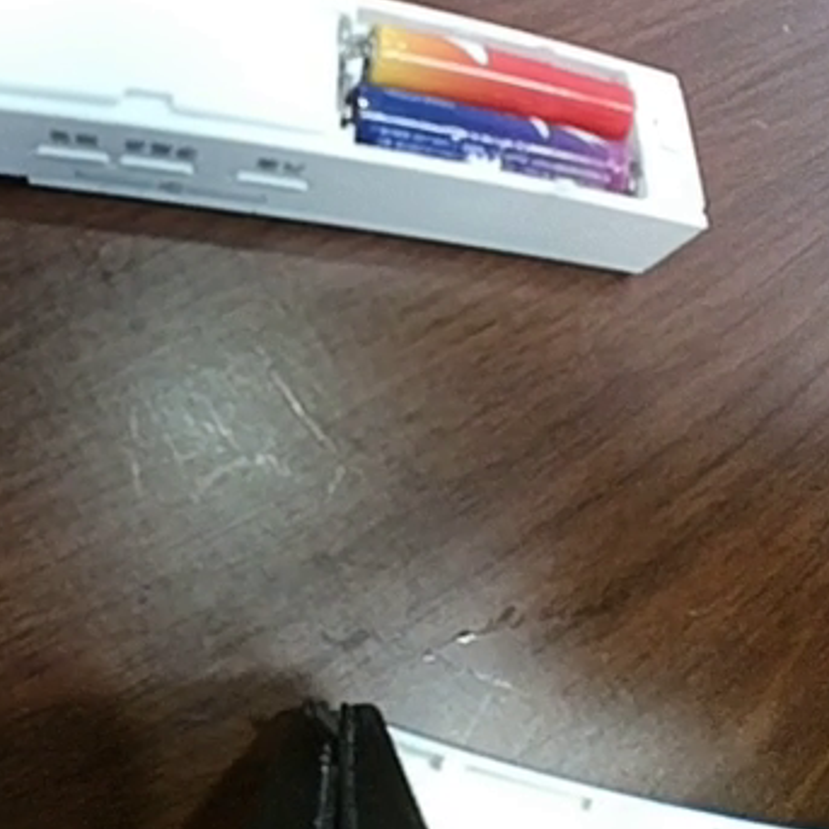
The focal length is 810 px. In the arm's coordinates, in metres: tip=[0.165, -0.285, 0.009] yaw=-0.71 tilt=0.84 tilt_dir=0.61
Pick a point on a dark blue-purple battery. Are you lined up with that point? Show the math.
Dark blue-purple battery: pixel (392, 119)
Spot straight below the gripper: (329, 735)
Offset right in the image: about 0.002 m
Offset up in the image: about 0.078 m
Image right, in the arm's axes = (cos(yaw), sin(yaw)) = (cos(-0.71), sin(-0.71)) = (0.758, -0.652)
Image up, in the arm's axes = (-sin(yaw), cos(yaw)) = (0.652, 0.758)
Move = offset right * image right + offset up * image up = 0.002 * (0.758, -0.652) + 0.078 * (0.652, 0.758) = (0.052, 0.058) m
Goal = tip + move = (0.165, -0.285) + (0.052, 0.058) = (0.217, -0.227) m
Distance to move = sqrt(0.052^2 + 0.058^2) = 0.078 m
Lined up (within 0.02 m)? 0.078 >= 0.02, so no
